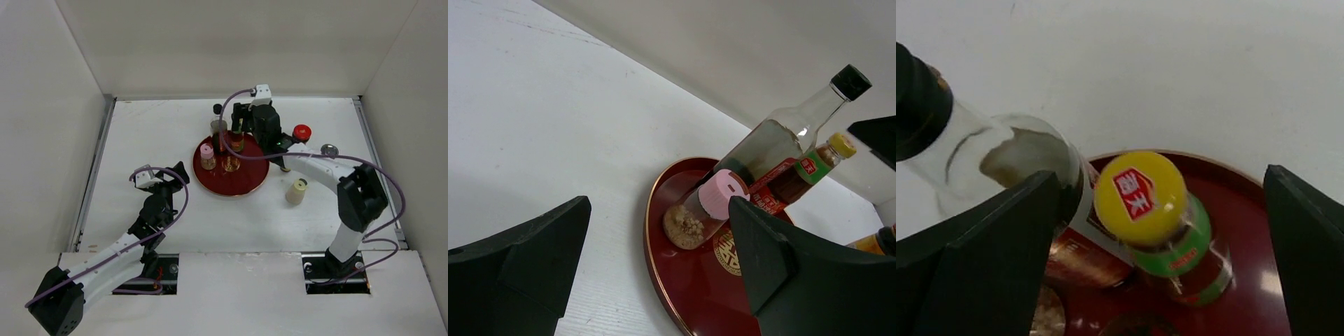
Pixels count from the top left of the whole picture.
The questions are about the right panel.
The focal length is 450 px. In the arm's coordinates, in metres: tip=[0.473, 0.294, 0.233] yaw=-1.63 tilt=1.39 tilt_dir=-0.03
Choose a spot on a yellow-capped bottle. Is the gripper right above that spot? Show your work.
Yellow-capped bottle: pixel (1141, 197)
Where the gripper would land: (1168, 195)
Gap right in the picture ≈ -0.010 m
Gap up in the picture ≈ -0.001 m
Picture right, in the arm's axes = (cos(yaw), sin(yaw)) = (cos(-1.63), sin(-1.63)) = (-0.059, -0.998)
Picture up, in the arm's axes = (-sin(yaw), cos(yaw)) = (0.998, -0.059)
Move = gap right * picture right + gap up * picture up = -0.010 * (-0.059, -0.998) + (-0.001) * (0.998, -0.059) = (0.000, 0.010) m
New position = tip + move = (0.473, 0.294) + (0.000, 0.010) = (0.473, 0.304) m
Length of the move = sqrt(0.000^2 + 0.010^2) = 0.010 m
Lined up (within 0.02 m)? 0.010 < 0.02, so yes
